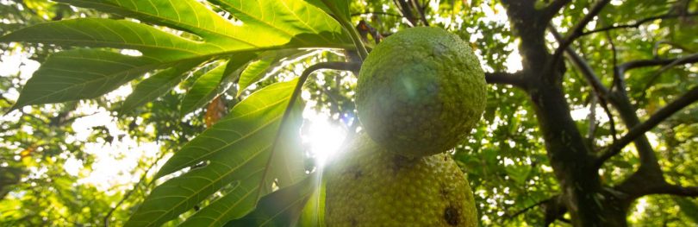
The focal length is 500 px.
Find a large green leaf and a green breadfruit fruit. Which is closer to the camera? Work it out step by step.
Large green leaf: pixel (83, 75), depth ≈ 66.2 cm
Green breadfruit fruit: pixel (420, 92), depth ≈ 51.8 cm
Depths: 51.8 < 66.2
Closer to the camera: green breadfruit fruit
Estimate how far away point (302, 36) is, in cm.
68.9
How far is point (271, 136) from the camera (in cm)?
78.4
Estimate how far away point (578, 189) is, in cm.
98.7
